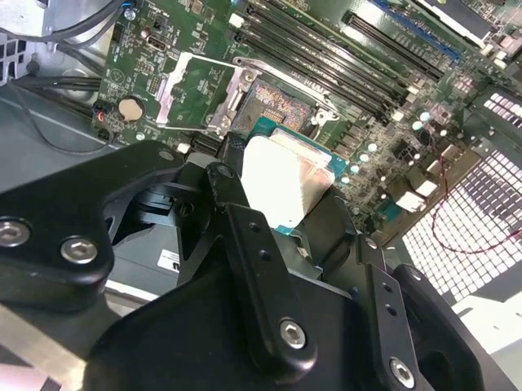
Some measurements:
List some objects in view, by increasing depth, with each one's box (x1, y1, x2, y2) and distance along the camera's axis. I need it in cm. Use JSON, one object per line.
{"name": "black cable", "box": [0, 0, 126, 42], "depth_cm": 20.2}
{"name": "black RAM slot", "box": [250, 24, 391, 110], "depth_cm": 24.5}
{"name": "black RAM slot", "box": [242, 32, 387, 119], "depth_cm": 24.7}
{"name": "black RAM slot", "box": [248, 11, 400, 105], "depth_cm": 24.9}
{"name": "black RAM slot", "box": [344, 14, 444, 81], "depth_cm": 25.0}
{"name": "black RAM slot", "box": [247, 2, 405, 99], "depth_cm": 25.3}
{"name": "black cable", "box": [7, 81, 114, 156], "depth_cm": 26.4}
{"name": "green computer motherboard", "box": [93, 0, 522, 231], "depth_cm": 26.5}
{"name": "black cable", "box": [59, 8, 124, 49], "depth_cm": 26.5}
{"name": "black cable", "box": [12, 77, 101, 87], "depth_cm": 27.5}
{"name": "black cable", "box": [56, 44, 104, 75], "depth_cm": 27.5}
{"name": "black cable", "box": [21, 86, 92, 120], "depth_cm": 29.5}

